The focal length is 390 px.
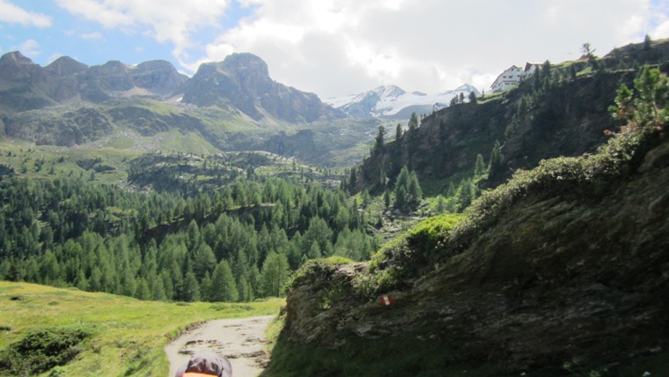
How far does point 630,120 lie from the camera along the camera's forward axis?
15.7 m

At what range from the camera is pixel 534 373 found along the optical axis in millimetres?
13273

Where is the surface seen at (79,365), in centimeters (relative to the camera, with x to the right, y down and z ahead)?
(-2377, 1646, 3650)

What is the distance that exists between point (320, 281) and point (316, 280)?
0.53 m

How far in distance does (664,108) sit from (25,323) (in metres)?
70.7

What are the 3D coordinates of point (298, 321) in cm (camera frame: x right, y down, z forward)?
(-237, 888, 2606)

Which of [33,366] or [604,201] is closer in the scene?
[604,201]

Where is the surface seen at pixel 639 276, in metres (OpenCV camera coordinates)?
(10.13, 2.91, 12.99)

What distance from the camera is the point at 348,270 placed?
2472cm

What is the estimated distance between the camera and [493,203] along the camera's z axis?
1852cm

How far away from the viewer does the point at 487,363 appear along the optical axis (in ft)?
48.2

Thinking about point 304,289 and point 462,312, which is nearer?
point 462,312

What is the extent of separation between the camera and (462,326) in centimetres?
1653

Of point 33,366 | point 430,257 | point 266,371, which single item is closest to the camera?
point 430,257

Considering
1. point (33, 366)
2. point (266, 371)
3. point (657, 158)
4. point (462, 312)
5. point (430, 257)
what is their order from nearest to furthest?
point (657, 158) → point (462, 312) → point (430, 257) → point (266, 371) → point (33, 366)

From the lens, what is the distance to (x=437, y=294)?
18438 mm

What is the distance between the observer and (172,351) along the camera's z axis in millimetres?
33062

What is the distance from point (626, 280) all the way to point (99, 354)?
4342 centimetres

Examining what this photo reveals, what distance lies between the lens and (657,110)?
14.5m

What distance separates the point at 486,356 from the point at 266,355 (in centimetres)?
1751

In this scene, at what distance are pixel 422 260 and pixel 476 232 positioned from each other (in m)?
3.52

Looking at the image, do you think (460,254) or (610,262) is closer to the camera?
(610,262)

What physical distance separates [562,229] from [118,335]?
45.9m
